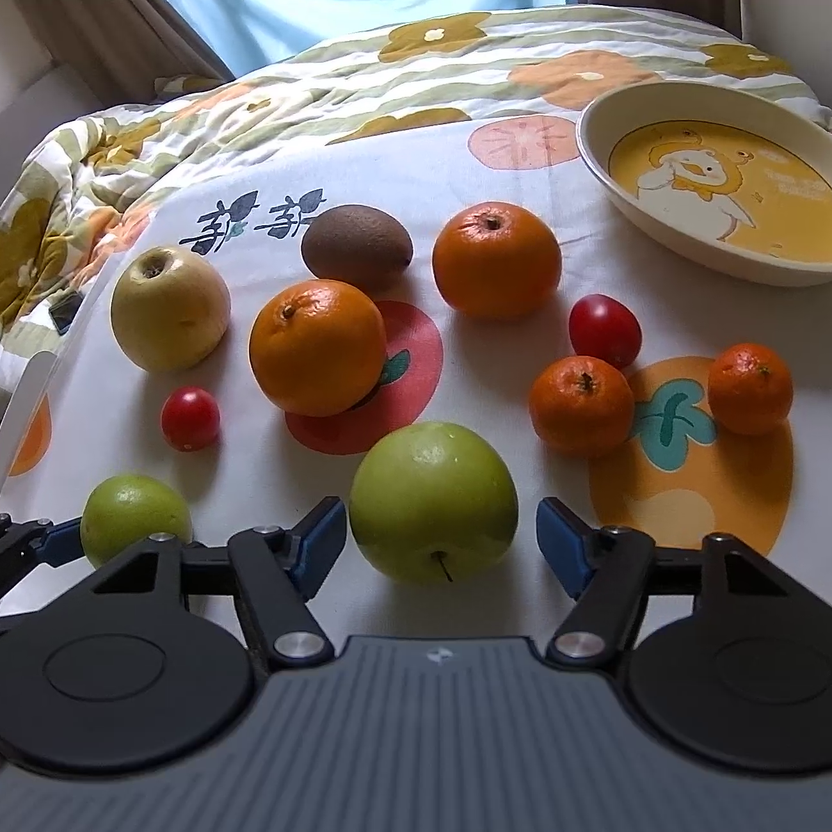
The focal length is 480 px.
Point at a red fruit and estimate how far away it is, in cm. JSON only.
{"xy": [603, 328], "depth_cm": 18.2}
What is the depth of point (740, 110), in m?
0.250
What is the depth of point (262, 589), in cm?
7.2
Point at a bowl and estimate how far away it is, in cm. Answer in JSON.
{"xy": [731, 180], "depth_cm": 23.6}
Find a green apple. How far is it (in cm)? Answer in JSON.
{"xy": [432, 495], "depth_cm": 12.3}
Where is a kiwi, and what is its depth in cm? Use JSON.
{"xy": [361, 246], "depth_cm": 23.2}
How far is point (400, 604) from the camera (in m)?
0.168
